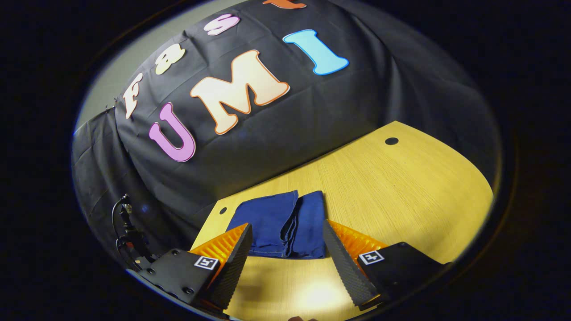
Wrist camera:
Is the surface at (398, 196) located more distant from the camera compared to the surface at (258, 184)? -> no
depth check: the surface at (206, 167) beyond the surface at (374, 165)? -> yes
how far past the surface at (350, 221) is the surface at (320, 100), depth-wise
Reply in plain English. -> Roughly 0.176 m.
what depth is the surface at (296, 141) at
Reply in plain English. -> Around 0.552 m.
